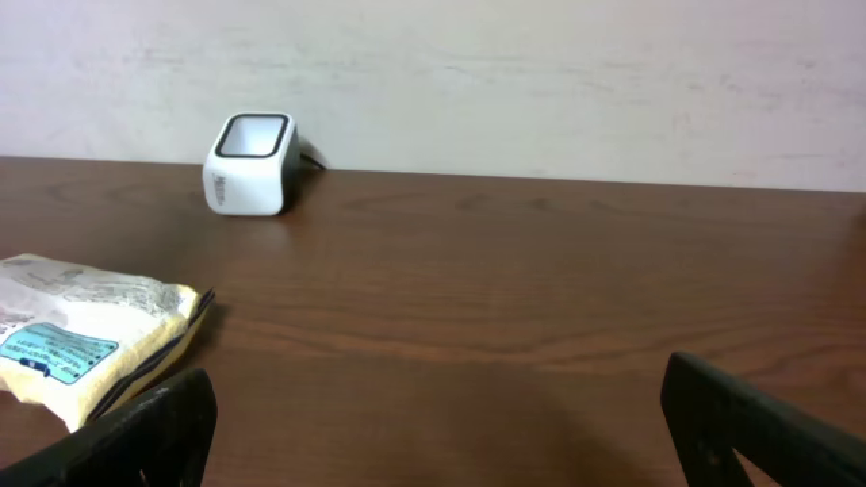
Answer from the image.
From the lens, the scanner seen at (251, 163) is about 469 millimetres away.
The scanner seen at (251, 163) is roughly 111 millimetres across.
